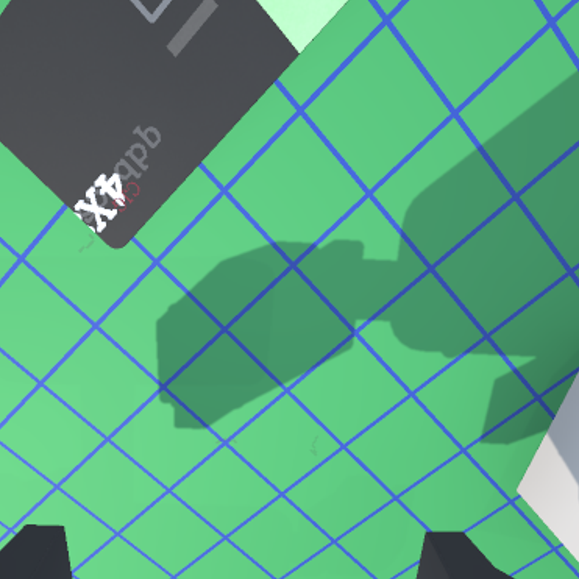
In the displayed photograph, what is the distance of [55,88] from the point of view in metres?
0.106

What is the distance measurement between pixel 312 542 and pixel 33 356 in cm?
10.9

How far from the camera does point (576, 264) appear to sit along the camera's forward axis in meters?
0.122

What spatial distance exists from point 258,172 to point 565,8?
0.254 ft

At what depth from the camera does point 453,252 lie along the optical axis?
0.120 m

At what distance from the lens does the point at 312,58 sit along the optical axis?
10.9cm

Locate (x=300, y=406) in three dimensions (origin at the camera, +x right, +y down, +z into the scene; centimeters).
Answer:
(0.3, 3.6, 12.6)

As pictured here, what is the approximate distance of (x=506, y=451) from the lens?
13.3 cm

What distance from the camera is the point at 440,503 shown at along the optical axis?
135 millimetres

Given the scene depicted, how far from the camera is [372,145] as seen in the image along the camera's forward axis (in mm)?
114

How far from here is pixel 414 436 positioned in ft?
0.426

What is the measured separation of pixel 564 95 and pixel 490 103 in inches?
0.67

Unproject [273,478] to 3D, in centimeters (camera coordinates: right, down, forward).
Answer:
(-0.5, 6.2, 13.0)

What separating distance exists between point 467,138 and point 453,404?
2.89 inches

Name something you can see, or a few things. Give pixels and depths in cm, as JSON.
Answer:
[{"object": "card", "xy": [149, 49], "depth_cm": 10.6}]
